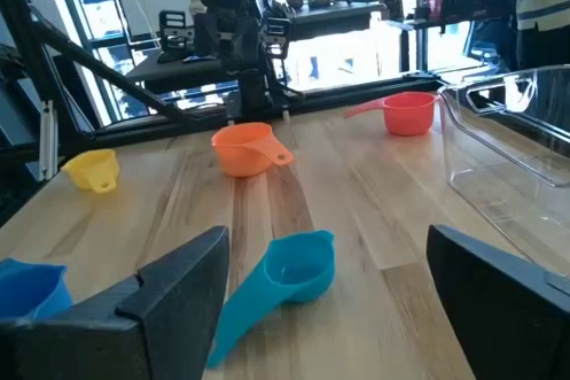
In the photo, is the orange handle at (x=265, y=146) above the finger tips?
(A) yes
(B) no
(A) yes
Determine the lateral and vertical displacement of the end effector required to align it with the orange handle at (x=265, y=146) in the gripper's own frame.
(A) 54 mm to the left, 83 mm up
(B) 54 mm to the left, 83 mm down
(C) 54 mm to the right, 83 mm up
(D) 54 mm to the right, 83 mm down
(B) 54 mm to the left, 83 mm down
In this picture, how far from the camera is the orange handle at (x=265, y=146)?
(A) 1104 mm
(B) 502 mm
(B) 502 mm
